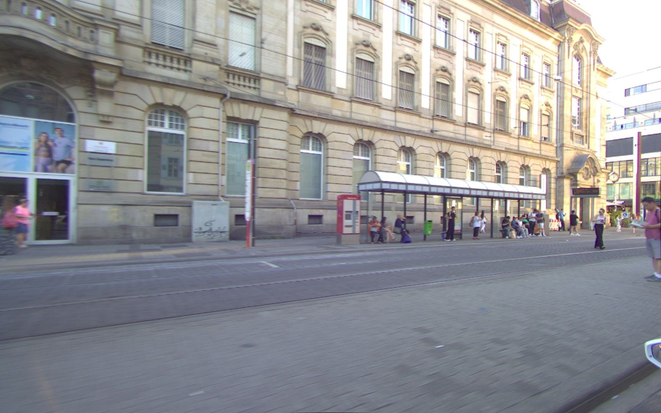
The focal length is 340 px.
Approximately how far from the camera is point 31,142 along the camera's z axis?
1199cm

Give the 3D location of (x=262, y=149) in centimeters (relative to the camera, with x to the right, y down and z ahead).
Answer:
(-337, -273, 1622)

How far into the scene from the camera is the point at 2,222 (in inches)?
368

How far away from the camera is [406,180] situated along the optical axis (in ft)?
47.4

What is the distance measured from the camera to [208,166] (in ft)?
48.2

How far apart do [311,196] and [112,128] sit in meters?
9.31

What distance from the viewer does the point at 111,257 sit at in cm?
843

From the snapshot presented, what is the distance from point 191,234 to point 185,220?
0.81 metres

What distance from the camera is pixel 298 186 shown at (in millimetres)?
18508

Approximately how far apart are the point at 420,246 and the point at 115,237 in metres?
11.5

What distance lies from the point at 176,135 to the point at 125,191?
223 inches

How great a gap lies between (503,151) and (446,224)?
45.8ft

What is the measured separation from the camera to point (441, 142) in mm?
23432

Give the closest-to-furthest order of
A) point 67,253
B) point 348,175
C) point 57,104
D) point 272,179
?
point 67,253, point 57,104, point 272,179, point 348,175

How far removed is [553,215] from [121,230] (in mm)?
32711

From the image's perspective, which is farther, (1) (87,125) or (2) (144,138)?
(2) (144,138)

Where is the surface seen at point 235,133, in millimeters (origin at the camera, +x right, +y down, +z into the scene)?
(-4607, -3466, 16072)

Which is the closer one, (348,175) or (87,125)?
(87,125)

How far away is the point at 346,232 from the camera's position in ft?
46.0

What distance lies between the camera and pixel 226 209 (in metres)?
14.3

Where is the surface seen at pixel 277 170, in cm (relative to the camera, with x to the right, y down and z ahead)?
(-273, -181, 1659)

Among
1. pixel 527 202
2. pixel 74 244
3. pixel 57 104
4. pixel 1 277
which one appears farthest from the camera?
pixel 527 202
